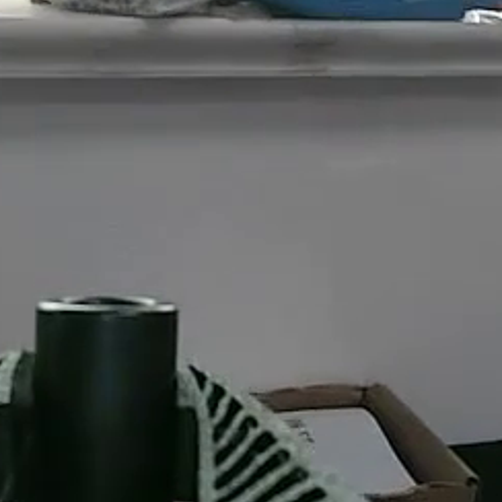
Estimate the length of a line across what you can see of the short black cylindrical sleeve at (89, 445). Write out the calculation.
Real span ≈ 2.0 cm
Edges: (31, 443), (175, 448)
Apparent span = √((175 - 31)² + (448 - 443)²) = 144 px
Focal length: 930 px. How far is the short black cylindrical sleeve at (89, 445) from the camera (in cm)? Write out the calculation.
Distance from the camera = focal length · real span / apparent span = 930 · 2.0 / 144 = 12.9 cm
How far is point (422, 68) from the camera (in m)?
0.494
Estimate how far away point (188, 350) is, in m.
0.537
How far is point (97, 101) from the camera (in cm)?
48.6
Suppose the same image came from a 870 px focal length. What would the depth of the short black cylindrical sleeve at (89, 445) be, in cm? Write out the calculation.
Distance from the camera = focal length · real span / apparent span = 870 · 2.0 / 144 = 12.1 cm
